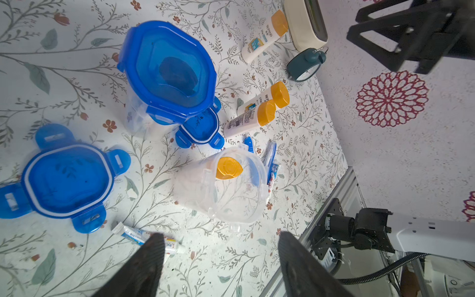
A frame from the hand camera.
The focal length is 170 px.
[request] Can you tell how far the tube located at <131, 234> is from the camera? Give it in mm. Roughly is fine. Just the number.
[reply] 215
[request] What left-right shift would put the TCP in line with the tube located at <131, 234>? Give it in mm. Roughly is fine. Just the number. Count right as positive.
[reply] -122
